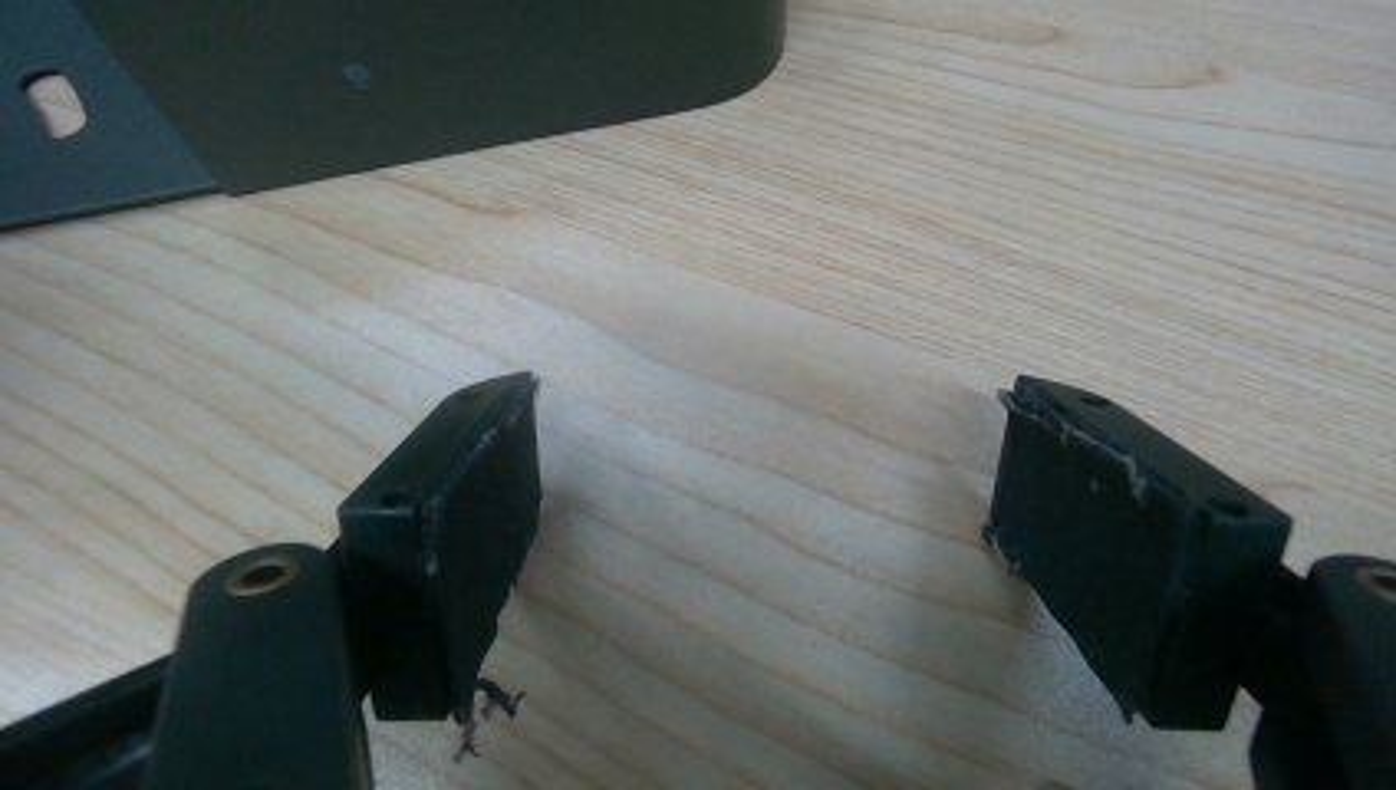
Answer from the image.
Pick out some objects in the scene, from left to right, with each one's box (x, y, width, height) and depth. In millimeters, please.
black metal bracket: [0, 0, 787, 230], 121 mm
black metal bracket: [984, 379, 412, 411], 72 mm

